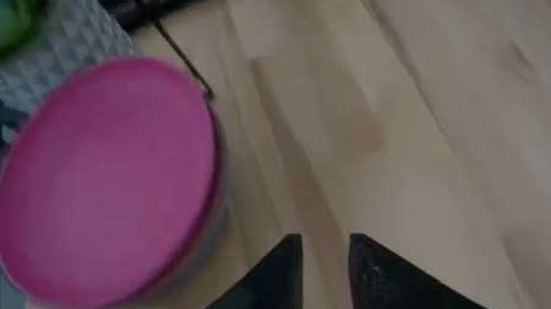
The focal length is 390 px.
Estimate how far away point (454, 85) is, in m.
0.34
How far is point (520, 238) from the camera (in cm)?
28.5
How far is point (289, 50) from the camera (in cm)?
39.9
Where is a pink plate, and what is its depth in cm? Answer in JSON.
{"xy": [106, 184], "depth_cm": 29.2}
